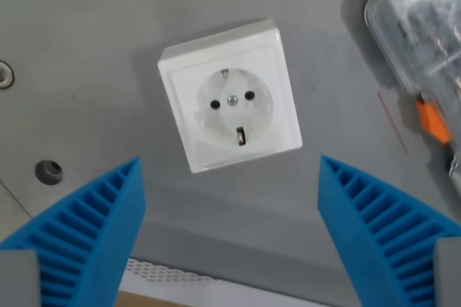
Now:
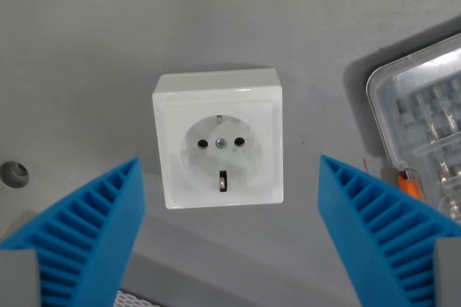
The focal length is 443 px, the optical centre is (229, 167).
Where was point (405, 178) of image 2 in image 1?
[422, 102]
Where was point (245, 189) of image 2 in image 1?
[263, 138]
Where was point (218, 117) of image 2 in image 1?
[223, 72]
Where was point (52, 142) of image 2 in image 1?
[76, 135]
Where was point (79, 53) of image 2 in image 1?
[83, 44]
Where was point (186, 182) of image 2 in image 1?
[205, 142]
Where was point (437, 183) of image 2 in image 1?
[454, 101]
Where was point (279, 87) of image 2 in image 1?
[276, 30]
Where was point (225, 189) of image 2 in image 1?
[244, 143]
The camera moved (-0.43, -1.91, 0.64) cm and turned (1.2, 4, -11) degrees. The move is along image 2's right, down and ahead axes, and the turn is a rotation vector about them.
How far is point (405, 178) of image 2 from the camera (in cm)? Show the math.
Same point in image 1: (422, 102)
Lens distortion: small
Corrected for the turn = (422, 102) rotated by (-1.2, -4, 11) degrees = (394, 147)
Parallax in y = 147 − 178 = -31 px
Pixels from centre = 147 − 167 = -20 px
Depth = (focal length × move down − pixels from centre × move ahead) ÷ parallax = (443 × (-1.91) − (-20) × 0.64) ÷ (-31) = (-846.13 − (-12.8)) ÷ (-31) = -833.33 ÷ (-31) = 26.9 cm
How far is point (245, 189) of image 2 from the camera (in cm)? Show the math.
Same point in image 1: (263, 138)
Lens distortion: small
Corrected for the turn = (263, 138) rotated by (-1.2, -4, 11) degrees = (236, 151)
Parallax in y = 151 − 189 = -38 px
Pixels from centre = 151 − 167 = -16 px
Depth = (focal length × move down − pixels from centre × move ahead) ÷ parallax = (443 × (-1.91) − (-16) × 0.64) ÷ (-38) = (-846.13 − (-10.24)) ÷ (-38) = -835.89 ÷ (-38) = 22.0 cm
